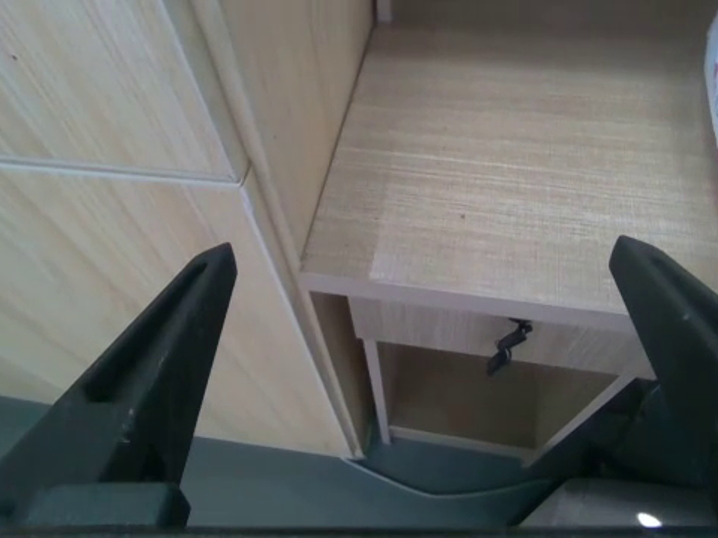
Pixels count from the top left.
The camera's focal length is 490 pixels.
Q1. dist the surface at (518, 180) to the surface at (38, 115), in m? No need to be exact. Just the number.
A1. 0.32

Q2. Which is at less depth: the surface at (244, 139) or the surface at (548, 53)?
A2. surface at (244, 139)

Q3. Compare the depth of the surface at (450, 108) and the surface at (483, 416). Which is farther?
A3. surface at (483, 416)

